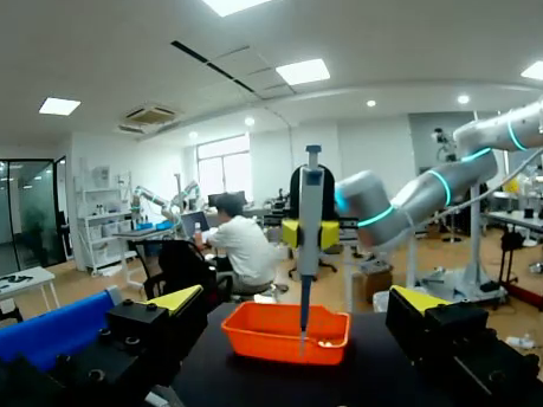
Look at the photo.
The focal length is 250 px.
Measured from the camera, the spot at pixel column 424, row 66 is 8.4 ft away.
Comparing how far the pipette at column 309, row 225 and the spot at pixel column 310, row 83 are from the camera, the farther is the spot at pixel column 310, row 83.
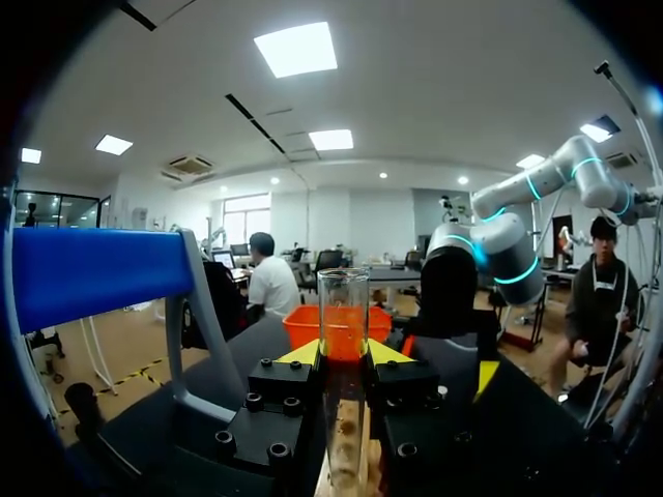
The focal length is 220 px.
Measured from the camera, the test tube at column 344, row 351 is 0.3 ft away.
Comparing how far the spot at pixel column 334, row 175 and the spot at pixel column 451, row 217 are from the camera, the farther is the spot at pixel column 334, row 175.
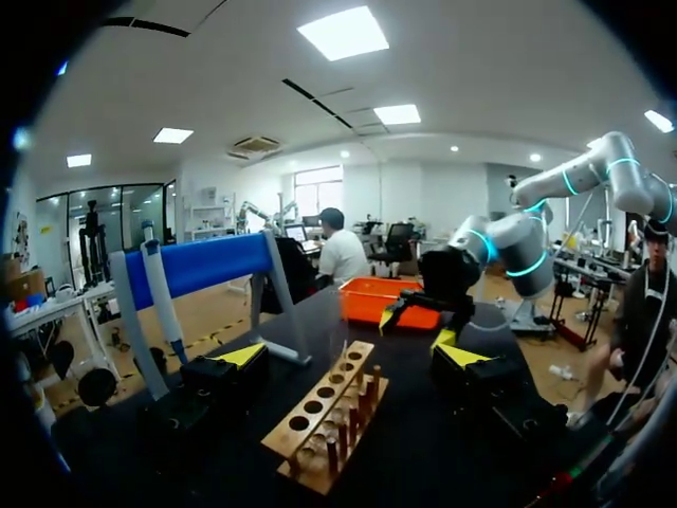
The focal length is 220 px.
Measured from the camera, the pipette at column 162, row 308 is 0.6 ft away.
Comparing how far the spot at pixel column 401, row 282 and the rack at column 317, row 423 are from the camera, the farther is the spot at pixel column 401, row 282.
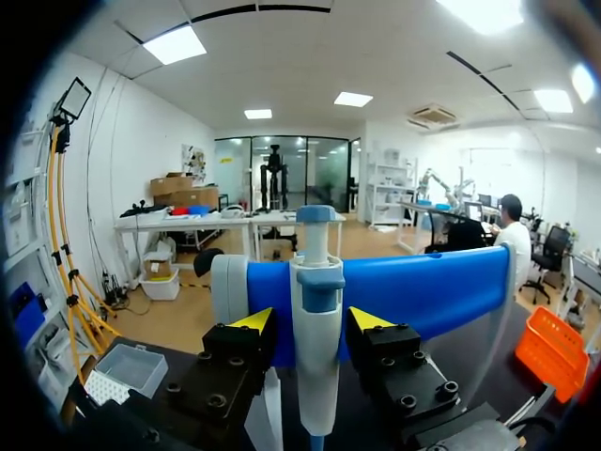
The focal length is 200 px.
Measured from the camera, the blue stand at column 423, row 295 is 0.4 ft away.
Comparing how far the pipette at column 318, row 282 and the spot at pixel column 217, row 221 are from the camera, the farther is the spot at pixel column 217, row 221.
